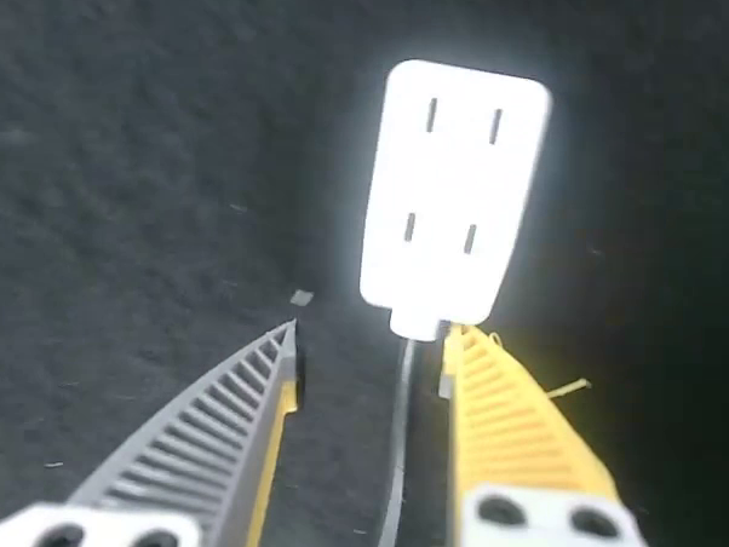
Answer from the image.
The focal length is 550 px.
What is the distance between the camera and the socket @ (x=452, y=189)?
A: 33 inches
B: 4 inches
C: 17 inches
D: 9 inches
B
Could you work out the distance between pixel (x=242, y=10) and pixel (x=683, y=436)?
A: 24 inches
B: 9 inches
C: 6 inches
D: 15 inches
C
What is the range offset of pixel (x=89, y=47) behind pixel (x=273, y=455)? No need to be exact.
1 inch.
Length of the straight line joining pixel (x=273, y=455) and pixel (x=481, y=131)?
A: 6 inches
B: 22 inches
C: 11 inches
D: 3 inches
D
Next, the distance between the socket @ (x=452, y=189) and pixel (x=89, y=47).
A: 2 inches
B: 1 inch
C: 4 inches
C
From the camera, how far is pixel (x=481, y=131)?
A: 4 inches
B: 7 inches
A
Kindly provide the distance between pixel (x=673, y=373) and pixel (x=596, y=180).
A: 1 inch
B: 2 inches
B
